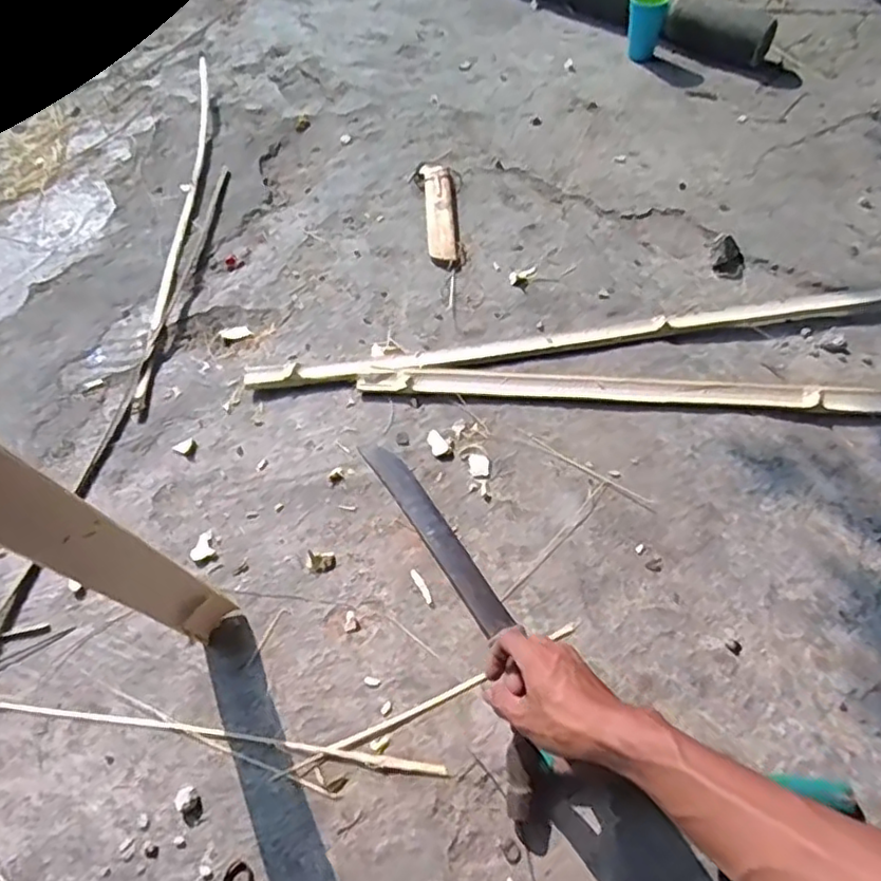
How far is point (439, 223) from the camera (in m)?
1.079
